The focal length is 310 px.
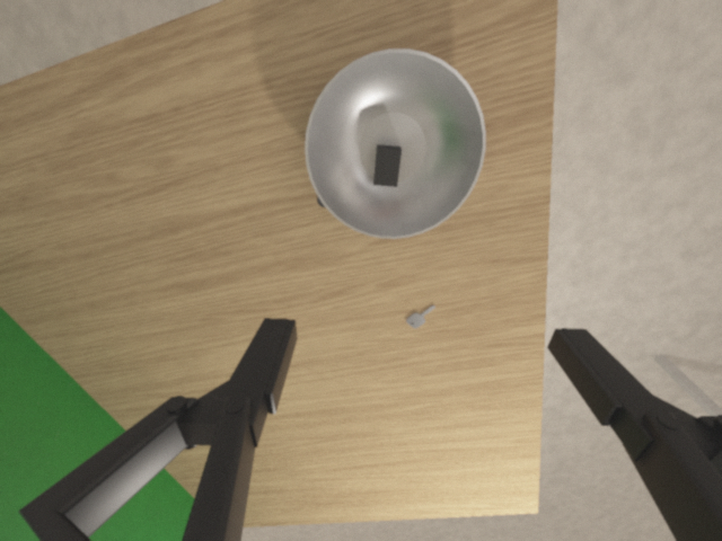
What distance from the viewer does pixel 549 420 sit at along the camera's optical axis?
1.925 m

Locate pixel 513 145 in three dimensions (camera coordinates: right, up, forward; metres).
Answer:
(0.181, 0.148, 0.369)

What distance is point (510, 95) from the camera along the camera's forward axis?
34.4cm

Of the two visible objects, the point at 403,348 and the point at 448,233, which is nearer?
the point at 448,233

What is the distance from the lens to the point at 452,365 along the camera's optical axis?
1.820 feet

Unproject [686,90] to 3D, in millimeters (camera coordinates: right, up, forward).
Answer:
(1086, 601, 1041)

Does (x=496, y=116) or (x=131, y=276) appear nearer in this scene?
(x=496, y=116)

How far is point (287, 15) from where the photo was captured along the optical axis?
12.60 inches

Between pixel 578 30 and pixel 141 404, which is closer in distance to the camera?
pixel 141 404

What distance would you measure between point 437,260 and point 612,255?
1.330 m

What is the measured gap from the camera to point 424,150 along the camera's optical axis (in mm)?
374

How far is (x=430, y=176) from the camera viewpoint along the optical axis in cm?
38.4

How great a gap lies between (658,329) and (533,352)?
1.551 metres

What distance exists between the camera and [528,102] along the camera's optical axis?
346 mm

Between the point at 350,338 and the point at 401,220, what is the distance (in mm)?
241

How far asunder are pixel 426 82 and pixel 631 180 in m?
1.311

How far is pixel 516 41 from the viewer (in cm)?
32.0

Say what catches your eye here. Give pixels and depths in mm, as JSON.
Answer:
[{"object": "block", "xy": [387, 165], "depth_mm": 360}, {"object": "bowl", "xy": [407, 120], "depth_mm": 358}, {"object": "key", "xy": [419, 318], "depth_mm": 501}]
